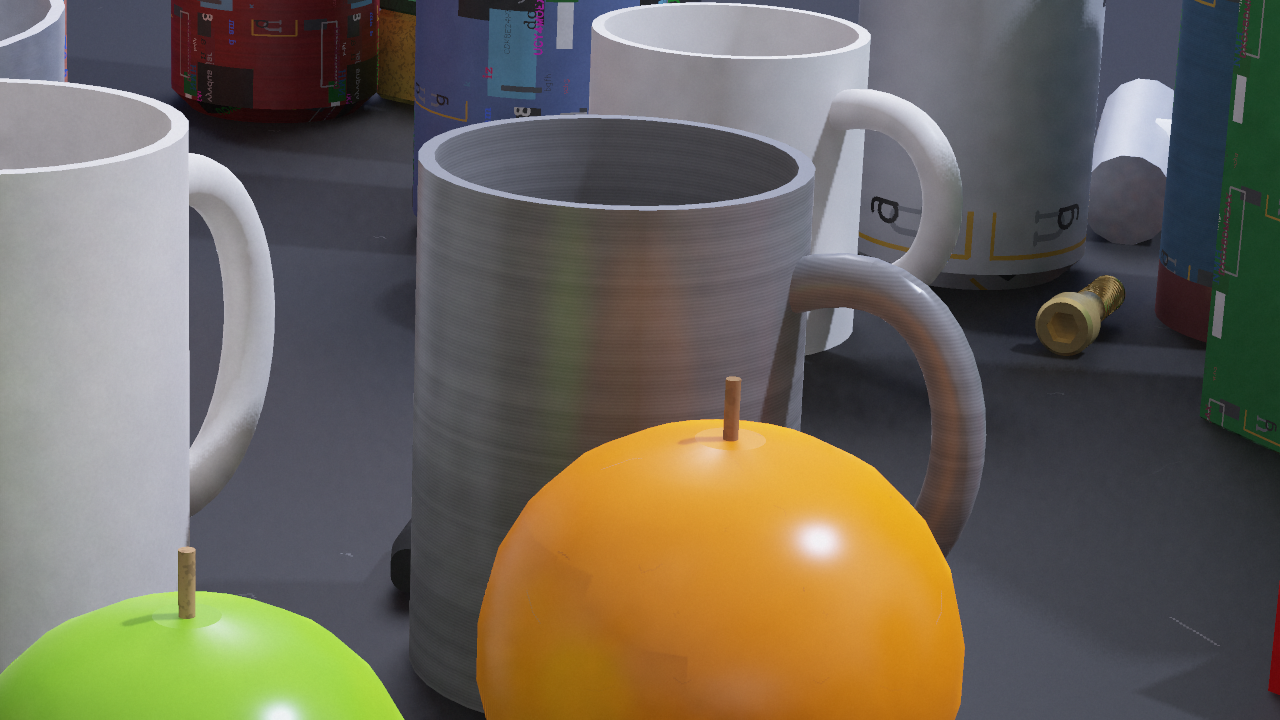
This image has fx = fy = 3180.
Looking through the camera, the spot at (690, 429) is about 52 cm away.
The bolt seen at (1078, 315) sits 81 cm from the camera.
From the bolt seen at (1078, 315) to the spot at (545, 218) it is 29 cm.
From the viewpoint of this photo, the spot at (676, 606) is 49 cm away.
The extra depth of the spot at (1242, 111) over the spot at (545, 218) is 19 cm.
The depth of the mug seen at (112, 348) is 54 cm.
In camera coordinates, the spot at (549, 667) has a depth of 50 cm.
